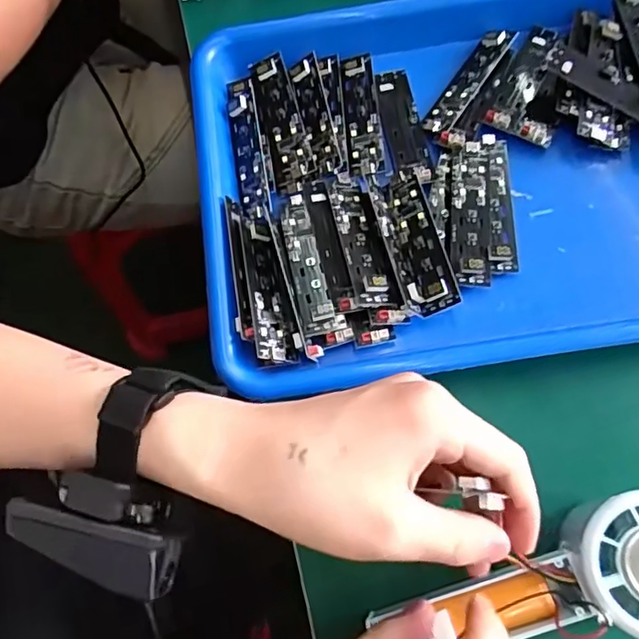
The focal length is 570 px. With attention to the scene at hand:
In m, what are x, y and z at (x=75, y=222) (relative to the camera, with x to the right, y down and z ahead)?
(-0.278, -0.110, 0.645)

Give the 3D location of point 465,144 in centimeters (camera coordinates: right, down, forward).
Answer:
(9.1, -10.9, 35.5)

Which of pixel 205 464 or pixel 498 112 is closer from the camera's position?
pixel 205 464

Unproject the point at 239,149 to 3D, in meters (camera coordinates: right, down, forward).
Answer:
(-0.052, -0.110, 0.366)

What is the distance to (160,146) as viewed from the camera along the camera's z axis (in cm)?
57.9

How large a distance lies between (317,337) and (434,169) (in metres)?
0.132

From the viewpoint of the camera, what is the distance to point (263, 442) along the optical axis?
222mm

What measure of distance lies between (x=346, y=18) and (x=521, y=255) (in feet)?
0.639

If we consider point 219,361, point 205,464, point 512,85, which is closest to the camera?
point 205,464

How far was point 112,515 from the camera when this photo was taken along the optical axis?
227 mm

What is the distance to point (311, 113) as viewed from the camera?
0.374 meters

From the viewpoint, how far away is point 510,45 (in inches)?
14.87

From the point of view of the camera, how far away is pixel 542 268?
335 millimetres

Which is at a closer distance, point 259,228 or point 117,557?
point 117,557

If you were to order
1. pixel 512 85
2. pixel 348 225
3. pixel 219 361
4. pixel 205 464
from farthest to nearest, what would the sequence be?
pixel 512 85
pixel 348 225
pixel 219 361
pixel 205 464

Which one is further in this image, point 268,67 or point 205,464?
point 268,67

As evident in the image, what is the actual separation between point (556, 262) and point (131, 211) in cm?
46.6

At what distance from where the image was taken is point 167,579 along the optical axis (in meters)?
0.234

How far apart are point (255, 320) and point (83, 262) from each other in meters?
0.636

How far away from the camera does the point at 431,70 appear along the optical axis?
40.8 cm

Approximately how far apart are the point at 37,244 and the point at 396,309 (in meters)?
0.677

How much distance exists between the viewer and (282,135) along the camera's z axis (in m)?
0.368

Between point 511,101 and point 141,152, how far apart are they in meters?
0.370
